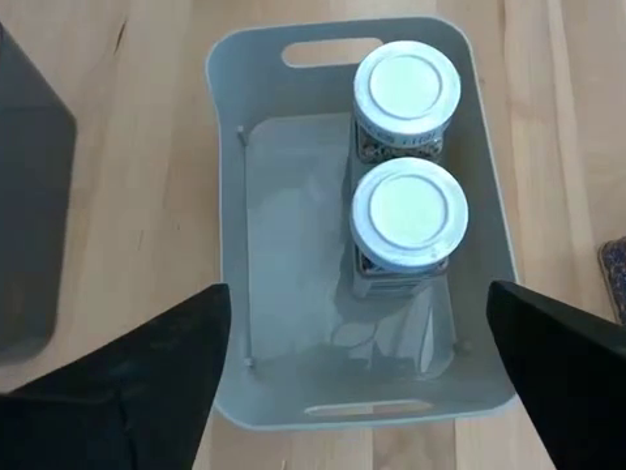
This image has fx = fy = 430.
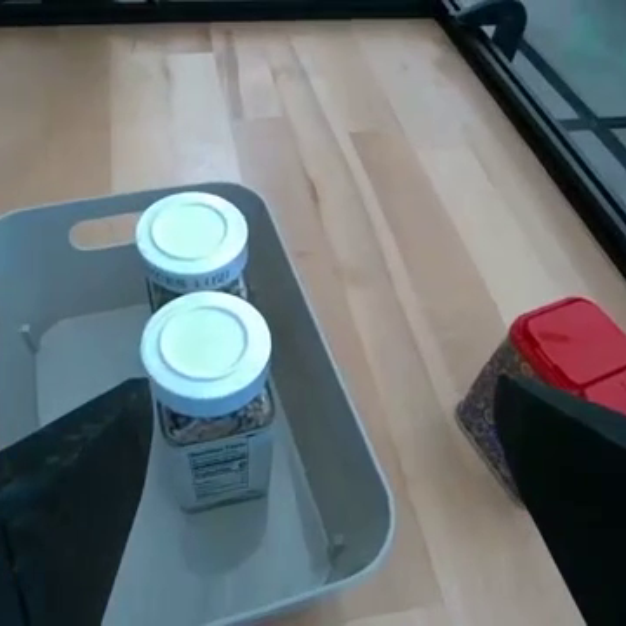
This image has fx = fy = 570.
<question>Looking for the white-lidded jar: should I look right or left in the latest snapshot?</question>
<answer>left</answer>
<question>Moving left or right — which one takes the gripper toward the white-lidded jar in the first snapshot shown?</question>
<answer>right</answer>
